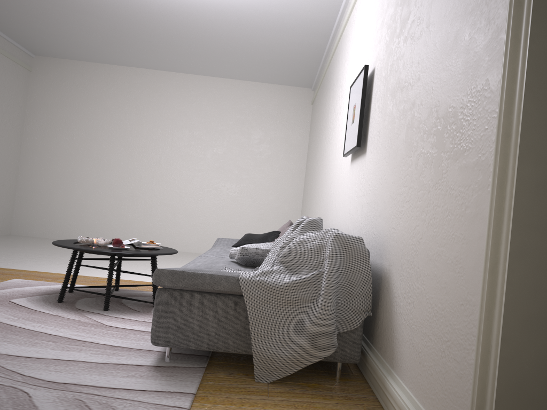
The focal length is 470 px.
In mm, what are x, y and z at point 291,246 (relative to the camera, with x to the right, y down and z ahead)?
(-3, 219, 2506)

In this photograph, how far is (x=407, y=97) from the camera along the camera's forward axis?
7.72 ft

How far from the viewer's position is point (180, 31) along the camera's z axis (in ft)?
21.4

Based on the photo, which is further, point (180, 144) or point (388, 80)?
point (180, 144)

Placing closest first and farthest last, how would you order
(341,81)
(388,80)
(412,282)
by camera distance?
(412,282), (388,80), (341,81)

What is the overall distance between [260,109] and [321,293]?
6745 millimetres

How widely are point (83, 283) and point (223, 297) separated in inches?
102

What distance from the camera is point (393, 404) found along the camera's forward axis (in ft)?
6.38

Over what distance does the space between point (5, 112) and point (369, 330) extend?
7.62 m

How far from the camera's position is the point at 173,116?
8.56 metres

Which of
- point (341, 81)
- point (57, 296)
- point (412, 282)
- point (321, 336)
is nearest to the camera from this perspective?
point (412, 282)

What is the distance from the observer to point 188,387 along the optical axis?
212cm

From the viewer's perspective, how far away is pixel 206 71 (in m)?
8.33

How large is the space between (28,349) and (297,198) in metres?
6.48

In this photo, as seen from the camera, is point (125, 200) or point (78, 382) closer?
point (78, 382)

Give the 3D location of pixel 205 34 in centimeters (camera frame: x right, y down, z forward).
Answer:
(-121, -237, 656)

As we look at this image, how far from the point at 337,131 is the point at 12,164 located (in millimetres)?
6231

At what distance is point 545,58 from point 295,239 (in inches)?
61.2

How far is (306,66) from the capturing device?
24.5 ft

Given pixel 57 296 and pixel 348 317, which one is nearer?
pixel 348 317

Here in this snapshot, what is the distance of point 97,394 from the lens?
1.94m

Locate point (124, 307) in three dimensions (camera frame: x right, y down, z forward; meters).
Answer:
(-1.26, 0.76, 3.56)

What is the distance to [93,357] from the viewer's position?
237 cm
